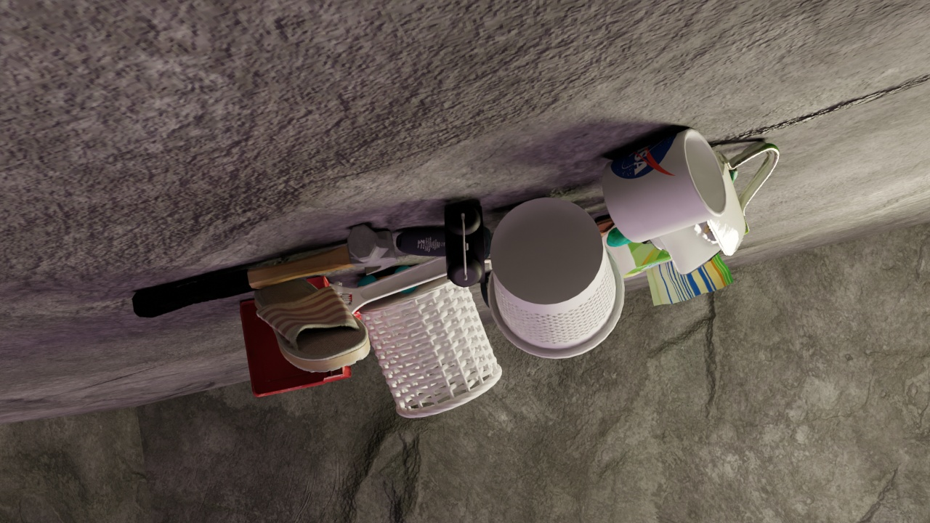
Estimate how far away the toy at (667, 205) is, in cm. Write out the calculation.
Edges: (602, 191), (732, 185)
Physical span across the view: about 17.7 cm
Span in pixels = sqrt((732 - 602)^2 + (191 - 185)^2) = 130 px
Focal length: about 670 px
Depth = focal length * physical span / span in pixels = 670 * 17.7 / 130 = 91.2 cm
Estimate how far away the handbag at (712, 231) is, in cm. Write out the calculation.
Edges: (775, 145), (676, 270)
Physical span across the view: about 18.7 cm
Span in pixels = sqrt((775 - 676)^2 + (270 - 145)^2) = 159 px
Depth = focal length * physical span / span in pixels = 670 * 18.7 / 159 = 78.8 cm
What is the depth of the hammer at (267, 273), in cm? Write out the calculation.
Edges: (132, 297), (393, 240)
Physical span across the view: about 32.5 cm
Span in pixels = sqrt((393 - 132)^2 + (297 - 240)^2) = 267 px
Depth = focal length * physical span / span in pixels = 670 * 32.5 / 267 = 81.6 cm
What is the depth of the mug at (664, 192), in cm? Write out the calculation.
Edges: (606, 208), (720, 166)
Physical span across the view: about 12.5 cm
Span in pixels = sqrt((720 - 606)^2 + (208 - 166)^2) = 121 px
Depth = focal length * physical span / span in pixels = 670 * 12.5 / 121 = 69.2 cm
